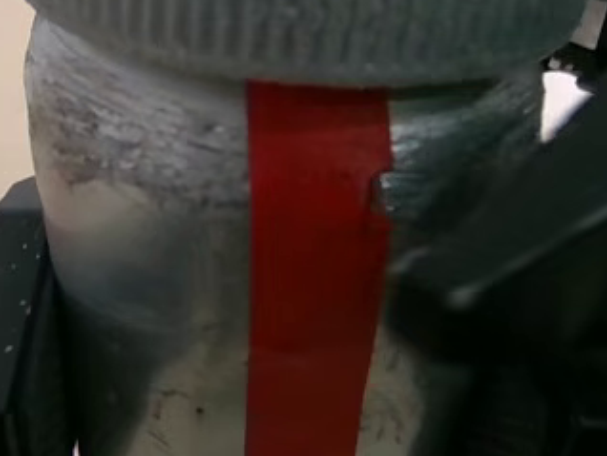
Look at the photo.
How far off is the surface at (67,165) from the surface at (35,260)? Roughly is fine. about 13 mm
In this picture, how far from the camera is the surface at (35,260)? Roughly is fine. about 68 mm
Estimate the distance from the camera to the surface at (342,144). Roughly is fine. about 56 mm
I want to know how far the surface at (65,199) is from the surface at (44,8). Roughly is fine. about 16 mm
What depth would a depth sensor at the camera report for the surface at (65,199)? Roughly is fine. about 61 mm
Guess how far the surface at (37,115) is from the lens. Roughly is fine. about 60 mm
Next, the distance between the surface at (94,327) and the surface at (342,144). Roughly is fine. about 28 mm
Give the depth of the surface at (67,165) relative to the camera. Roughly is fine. about 59 mm
